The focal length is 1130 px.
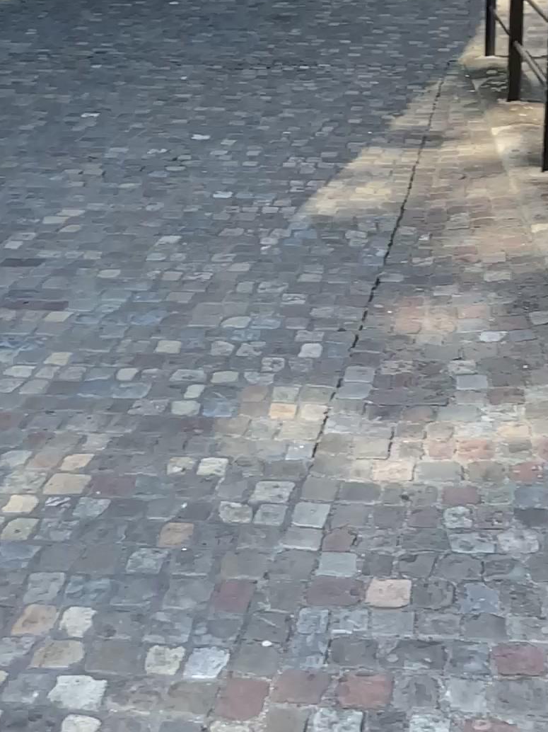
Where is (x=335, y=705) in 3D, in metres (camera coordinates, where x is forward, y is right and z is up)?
(2.11, 0.11, -0.62)

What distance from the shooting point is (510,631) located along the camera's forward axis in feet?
7.43

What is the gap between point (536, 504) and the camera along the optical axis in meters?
2.67

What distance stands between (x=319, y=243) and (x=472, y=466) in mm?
1766

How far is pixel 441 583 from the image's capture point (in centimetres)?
242

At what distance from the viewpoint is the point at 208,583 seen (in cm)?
248

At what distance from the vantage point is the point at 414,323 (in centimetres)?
368

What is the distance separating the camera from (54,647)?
7.61 feet

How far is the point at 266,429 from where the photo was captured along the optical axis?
3.10 m

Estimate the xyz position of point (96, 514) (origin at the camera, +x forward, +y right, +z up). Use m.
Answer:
(2.75, -0.42, -0.35)

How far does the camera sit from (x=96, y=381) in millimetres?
3416

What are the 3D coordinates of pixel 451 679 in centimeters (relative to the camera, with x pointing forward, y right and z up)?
(215, 34, -59)

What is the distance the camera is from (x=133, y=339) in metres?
3.69
